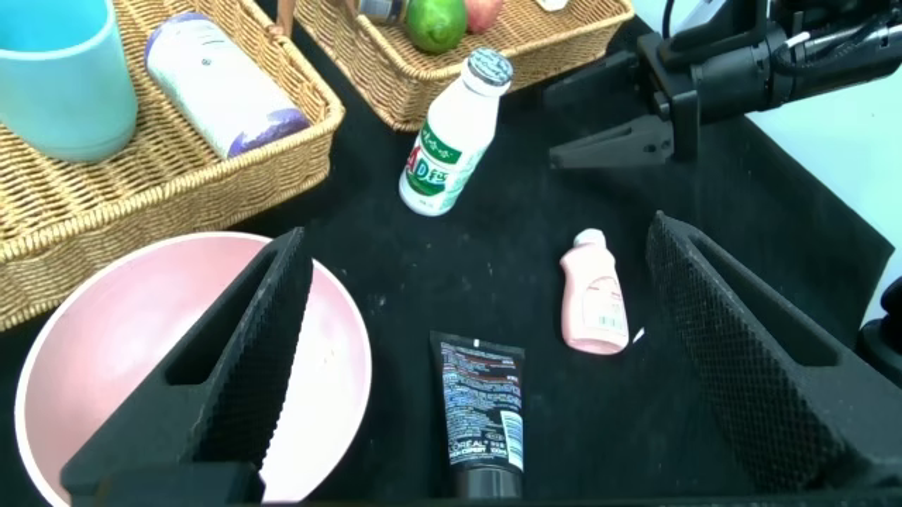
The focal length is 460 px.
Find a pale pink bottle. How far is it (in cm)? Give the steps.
Position in the image: (592, 295)
Endpoints: (565, 292), (621, 291)
Apparent span = sqrt((621 - 565)**2 + (292 - 291)**2) = 56 px
Real span ~ 4.9 cm
Depth = focal length * real span / apparent span = 460 * 4.9 / 56 = 40.2 cm
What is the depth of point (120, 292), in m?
0.229
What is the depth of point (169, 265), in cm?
24.2
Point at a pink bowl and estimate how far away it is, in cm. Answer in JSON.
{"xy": [331, 368], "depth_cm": 27.2}
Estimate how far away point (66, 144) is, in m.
0.282
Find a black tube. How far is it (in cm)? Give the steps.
Position in the image: (478, 409)
Endpoints: (444, 416), (522, 416)
Apparent span = 522 - 444 = 78 px
Real span ~ 5.2 cm
Depth = focal length * real span / apparent span = 460 * 5.2 / 78 = 30.7 cm
